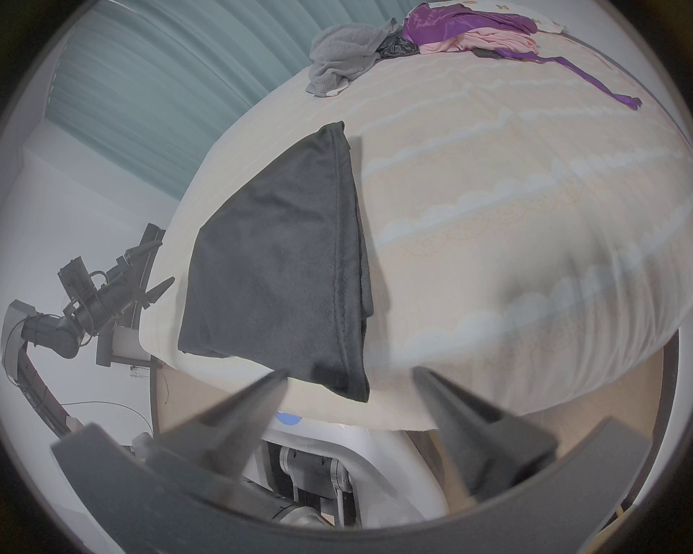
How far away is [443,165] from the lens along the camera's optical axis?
0.124 meters

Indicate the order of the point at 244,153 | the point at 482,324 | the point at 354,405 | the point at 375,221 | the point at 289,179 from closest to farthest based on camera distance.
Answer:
the point at 482,324, the point at 354,405, the point at 375,221, the point at 289,179, the point at 244,153

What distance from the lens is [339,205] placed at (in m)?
0.140

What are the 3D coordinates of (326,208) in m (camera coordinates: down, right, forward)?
(-0.056, -0.016, 0.147)

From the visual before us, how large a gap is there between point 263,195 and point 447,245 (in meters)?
0.189

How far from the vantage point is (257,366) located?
0.493 ft

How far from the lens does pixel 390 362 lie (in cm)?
10.2

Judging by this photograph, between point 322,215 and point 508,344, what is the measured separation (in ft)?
0.494

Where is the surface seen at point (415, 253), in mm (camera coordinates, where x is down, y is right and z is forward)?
(-15, 44, 115)

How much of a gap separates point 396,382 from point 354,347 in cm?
3.3

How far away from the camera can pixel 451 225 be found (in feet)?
0.355

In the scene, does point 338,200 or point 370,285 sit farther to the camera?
point 338,200

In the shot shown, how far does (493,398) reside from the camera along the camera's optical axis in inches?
2.84

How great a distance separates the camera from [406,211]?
12.7 centimetres

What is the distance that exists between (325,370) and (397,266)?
0.257ft

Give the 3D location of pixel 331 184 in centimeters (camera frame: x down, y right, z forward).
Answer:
(-8.1, -1.2, 15.3)

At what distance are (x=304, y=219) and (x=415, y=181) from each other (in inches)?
3.76

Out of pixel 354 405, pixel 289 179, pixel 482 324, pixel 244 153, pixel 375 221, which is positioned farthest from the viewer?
pixel 244 153

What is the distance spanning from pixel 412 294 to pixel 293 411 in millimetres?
130

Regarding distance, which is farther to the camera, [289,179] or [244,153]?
[244,153]

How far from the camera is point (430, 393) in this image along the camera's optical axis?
0.261 ft

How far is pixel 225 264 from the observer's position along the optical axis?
19.2 cm

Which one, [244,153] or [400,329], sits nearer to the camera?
[400,329]
